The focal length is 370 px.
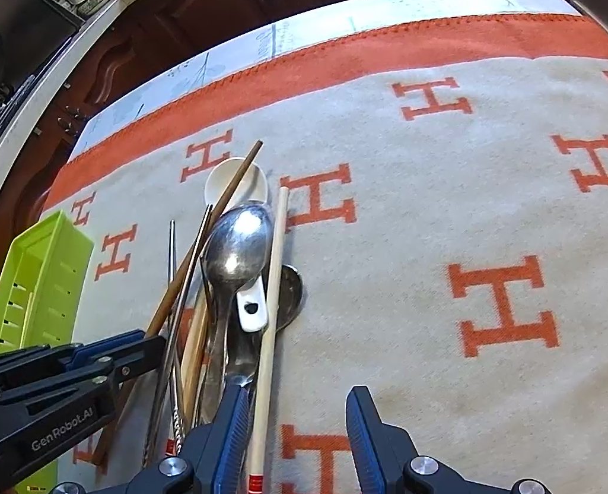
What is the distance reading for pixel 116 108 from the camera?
461 mm

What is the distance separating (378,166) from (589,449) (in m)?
0.187

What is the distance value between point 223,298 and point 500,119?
0.200m

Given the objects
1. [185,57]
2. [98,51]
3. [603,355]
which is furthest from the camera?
[185,57]

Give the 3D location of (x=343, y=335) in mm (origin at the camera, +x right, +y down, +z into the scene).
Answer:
(19, 42, 170)

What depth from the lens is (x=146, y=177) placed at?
30.9 centimetres

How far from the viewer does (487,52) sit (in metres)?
0.232

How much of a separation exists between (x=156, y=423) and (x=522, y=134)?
0.904ft

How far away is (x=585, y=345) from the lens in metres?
0.123

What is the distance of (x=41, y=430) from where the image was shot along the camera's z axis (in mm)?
92

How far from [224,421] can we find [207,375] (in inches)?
3.90

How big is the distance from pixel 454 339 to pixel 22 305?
393 mm

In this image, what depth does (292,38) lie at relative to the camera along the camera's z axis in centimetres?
34.7

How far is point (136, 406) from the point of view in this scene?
19.6 cm

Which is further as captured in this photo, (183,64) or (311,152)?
(183,64)

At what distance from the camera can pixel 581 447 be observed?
0.338 ft

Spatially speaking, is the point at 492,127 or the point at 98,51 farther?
the point at 98,51

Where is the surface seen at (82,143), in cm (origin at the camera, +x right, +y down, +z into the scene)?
(-32.6, -16.8, 45.9)

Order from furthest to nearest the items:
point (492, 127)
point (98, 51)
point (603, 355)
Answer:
point (98, 51) > point (492, 127) > point (603, 355)

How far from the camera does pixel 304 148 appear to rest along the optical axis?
24.3cm

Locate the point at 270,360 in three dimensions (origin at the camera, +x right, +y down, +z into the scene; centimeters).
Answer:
(-1.6, 5.4, 16.7)

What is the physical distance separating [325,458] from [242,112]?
267 millimetres

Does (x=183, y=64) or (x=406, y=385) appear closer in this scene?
(x=406, y=385)
